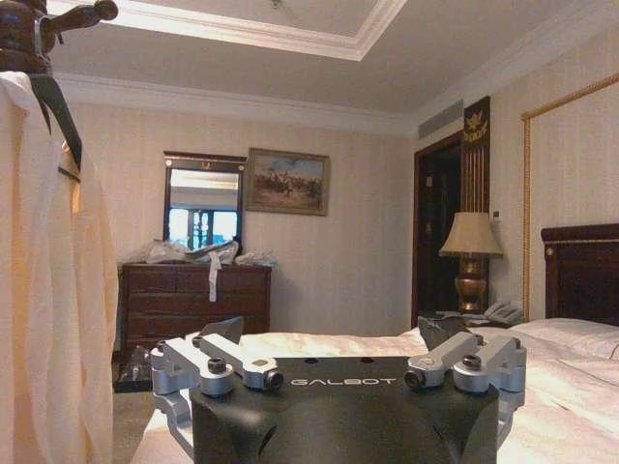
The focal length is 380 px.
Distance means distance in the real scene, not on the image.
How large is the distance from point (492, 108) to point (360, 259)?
6.000 ft

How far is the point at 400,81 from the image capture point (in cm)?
331.7

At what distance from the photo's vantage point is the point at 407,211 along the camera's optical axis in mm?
4104

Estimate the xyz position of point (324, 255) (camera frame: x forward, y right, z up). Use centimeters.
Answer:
(385.7, 13.2, -18.5)

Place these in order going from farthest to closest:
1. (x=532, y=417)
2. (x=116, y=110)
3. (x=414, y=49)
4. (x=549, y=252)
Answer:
(x=116, y=110)
(x=414, y=49)
(x=549, y=252)
(x=532, y=417)

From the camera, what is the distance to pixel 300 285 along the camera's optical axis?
3785 millimetres

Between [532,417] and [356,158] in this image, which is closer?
[532,417]

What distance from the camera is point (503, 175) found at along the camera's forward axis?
279.5 centimetres

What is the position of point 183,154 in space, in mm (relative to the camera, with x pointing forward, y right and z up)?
(3516, -1185, 770)

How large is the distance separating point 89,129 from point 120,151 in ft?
1.041

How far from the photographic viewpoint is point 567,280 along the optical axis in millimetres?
2182

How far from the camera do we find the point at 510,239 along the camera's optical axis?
2702mm

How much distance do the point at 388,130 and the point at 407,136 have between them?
0.237 meters

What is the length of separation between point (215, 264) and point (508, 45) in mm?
2732

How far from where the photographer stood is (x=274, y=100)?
3741 millimetres

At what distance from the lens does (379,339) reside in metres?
1.844

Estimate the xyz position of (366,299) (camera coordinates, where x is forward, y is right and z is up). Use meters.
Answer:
(3.945, 0.565, -0.640)

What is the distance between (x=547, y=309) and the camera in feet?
7.521

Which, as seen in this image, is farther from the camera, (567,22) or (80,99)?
(80,99)

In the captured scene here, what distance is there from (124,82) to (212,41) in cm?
117.6

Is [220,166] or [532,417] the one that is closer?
[532,417]

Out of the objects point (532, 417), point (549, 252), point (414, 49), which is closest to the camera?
point (532, 417)

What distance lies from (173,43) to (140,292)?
6.189 ft
